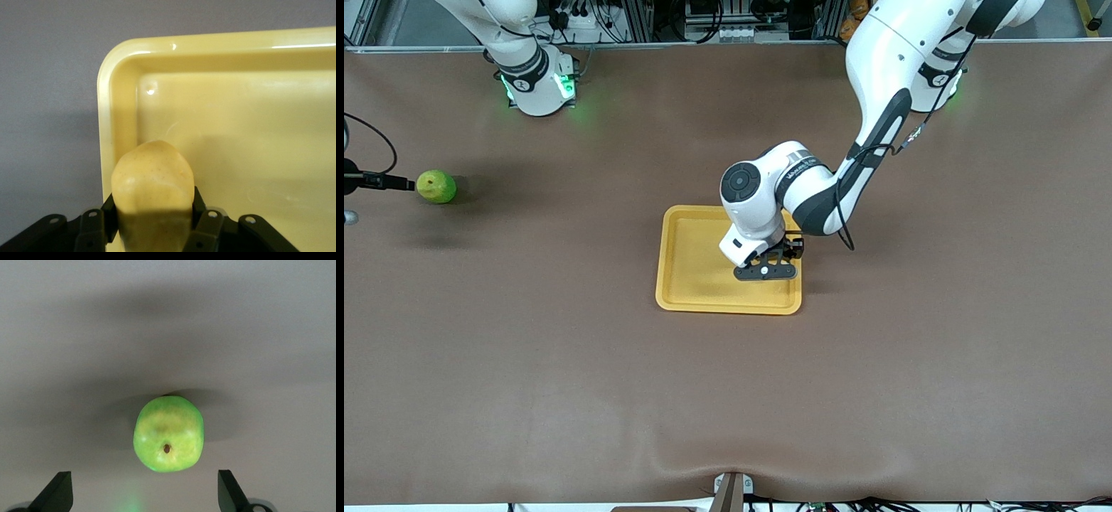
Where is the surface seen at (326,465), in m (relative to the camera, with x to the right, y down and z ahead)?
(0.218, 0.110, 0.344)

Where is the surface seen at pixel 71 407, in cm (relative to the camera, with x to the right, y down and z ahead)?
(-12.5, 2.8, 31.6)

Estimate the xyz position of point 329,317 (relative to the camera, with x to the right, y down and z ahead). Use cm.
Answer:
(15.9, -6.7, 24.6)

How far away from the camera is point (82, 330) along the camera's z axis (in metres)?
0.26

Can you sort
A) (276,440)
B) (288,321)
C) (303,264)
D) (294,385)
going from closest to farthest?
(303,264) < (288,321) < (294,385) < (276,440)

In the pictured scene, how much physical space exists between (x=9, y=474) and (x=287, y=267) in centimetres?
47.0

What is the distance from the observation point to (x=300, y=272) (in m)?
0.23

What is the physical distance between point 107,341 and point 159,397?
0.09m

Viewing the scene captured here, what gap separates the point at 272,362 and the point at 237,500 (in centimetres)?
19.3

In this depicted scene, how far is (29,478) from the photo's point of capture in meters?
0.39

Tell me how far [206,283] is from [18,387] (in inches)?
10.05

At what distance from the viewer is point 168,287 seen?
0.782 ft

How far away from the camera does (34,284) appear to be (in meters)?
0.24

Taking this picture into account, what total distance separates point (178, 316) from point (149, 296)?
0.113 ft

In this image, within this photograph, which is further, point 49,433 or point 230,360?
point 49,433

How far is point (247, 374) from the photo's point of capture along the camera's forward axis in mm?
281

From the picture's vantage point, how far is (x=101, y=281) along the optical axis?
0.782ft

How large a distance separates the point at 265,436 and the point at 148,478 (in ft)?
0.59

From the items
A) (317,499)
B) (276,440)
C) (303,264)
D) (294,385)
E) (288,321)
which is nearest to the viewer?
(303,264)

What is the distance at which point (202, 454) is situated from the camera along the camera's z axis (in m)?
0.35

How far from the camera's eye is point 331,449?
0.33 metres

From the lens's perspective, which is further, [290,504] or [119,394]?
[290,504]

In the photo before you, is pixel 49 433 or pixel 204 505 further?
pixel 204 505
